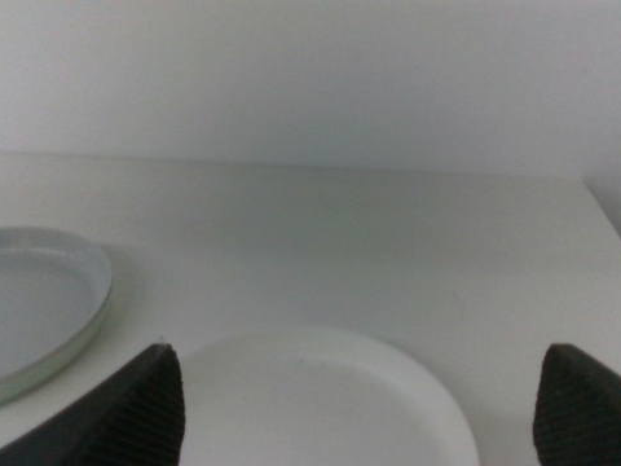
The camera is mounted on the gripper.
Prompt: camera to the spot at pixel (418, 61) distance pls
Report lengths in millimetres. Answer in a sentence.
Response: The z-distance from the camera to the spot at pixel (418, 61) is 581 millimetres.

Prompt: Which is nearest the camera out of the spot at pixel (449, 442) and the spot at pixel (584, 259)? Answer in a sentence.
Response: Of the spot at pixel (584, 259) and the spot at pixel (449, 442), the one nearer the lens is the spot at pixel (449, 442).

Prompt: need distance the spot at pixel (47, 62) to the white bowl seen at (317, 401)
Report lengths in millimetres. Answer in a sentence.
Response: Measured in 3D, the distance from the spot at pixel (47, 62) to the white bowl seen at (317, 401) is 481 millimetres.

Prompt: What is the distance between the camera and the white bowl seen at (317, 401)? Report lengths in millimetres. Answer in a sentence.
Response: The white bowl seen at (317, 401) appears at a camera distance of 335 millimetres.

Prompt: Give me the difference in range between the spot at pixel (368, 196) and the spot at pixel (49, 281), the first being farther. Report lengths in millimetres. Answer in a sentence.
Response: Seen from the camera, the spot at pixel (368, 196) lies further off than the spot at pixel (49, 281) by about 149 millimetres.

